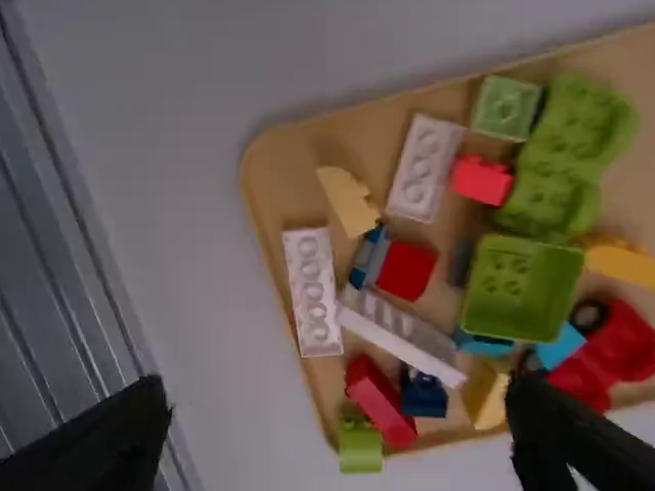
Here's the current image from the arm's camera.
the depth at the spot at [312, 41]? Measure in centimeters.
26.3 cm.
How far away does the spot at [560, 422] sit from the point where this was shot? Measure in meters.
0.073 m.
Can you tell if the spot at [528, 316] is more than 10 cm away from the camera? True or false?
True.
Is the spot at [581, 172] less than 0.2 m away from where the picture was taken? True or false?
False.
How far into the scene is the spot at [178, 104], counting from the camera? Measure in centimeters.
27.3 cm.
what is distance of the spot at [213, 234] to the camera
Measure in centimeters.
29.5 cm.
